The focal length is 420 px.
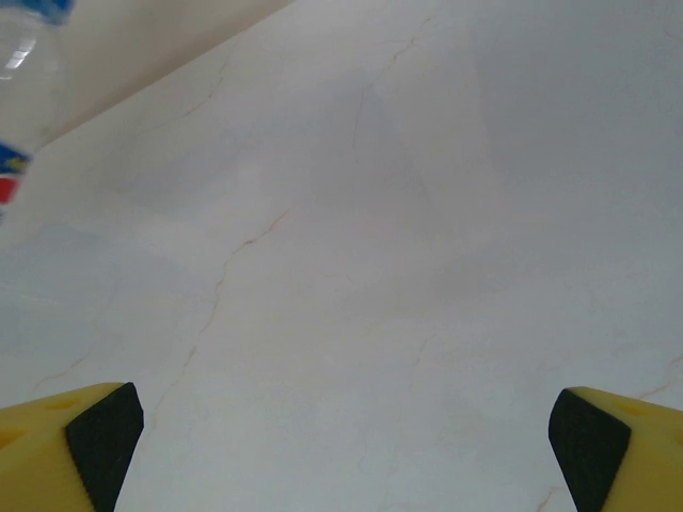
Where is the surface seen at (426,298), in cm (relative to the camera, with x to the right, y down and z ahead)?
(5.5, 2.7, 26.7)

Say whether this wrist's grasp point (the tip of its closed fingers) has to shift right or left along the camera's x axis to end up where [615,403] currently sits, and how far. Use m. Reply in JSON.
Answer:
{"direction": "right", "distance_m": 0.052}

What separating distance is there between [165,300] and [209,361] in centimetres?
7.5

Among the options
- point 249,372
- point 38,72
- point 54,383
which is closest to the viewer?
point 249,372

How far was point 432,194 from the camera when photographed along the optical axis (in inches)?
11.21

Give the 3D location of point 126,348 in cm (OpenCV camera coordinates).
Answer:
(-18.5, 8.0, 36.1)

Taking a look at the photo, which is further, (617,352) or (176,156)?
(176,156)

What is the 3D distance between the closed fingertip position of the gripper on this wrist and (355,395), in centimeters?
18.3

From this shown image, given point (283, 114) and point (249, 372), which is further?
point (283, 114)

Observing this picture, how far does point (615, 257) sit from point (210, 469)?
294mm

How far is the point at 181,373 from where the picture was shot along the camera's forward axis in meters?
0.329

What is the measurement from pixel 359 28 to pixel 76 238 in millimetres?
349

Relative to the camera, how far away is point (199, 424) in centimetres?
31.0

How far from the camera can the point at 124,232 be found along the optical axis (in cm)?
40.5

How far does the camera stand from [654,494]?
0.063 m

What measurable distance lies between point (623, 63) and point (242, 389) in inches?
13.02

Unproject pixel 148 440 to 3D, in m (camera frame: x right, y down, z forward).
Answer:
(-0.146, 0.141, 0.320)

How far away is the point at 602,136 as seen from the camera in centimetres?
25.0

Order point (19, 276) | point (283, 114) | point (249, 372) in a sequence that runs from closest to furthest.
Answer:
point (249, 372), point (283, 114), point (19, 276)

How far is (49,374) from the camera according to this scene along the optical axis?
0.392 meters

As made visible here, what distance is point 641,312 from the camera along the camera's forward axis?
0.218 metres

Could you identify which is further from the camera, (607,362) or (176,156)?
(176,156)

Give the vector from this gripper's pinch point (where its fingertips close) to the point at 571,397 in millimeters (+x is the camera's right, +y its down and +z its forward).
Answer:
(46, -5, -9)

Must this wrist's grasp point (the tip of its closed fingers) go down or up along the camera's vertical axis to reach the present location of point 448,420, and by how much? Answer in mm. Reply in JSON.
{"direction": "down", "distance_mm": 62}

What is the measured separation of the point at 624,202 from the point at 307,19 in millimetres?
304

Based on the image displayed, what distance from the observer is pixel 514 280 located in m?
0.248

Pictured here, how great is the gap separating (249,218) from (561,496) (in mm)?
277
